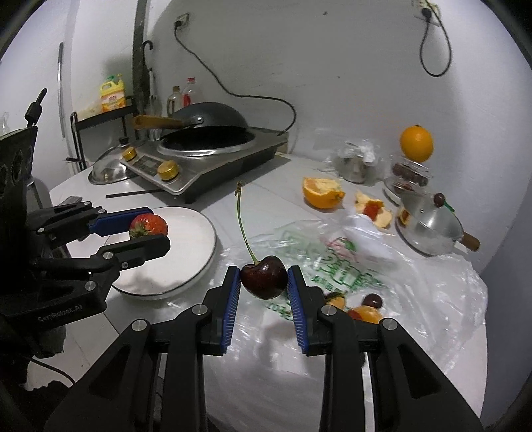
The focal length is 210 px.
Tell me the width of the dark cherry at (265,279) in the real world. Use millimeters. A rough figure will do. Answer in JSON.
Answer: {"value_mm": 26}
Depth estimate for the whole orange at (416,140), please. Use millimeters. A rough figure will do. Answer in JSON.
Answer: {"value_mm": 355}
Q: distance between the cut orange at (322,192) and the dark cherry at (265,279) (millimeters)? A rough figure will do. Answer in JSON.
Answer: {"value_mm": 305}
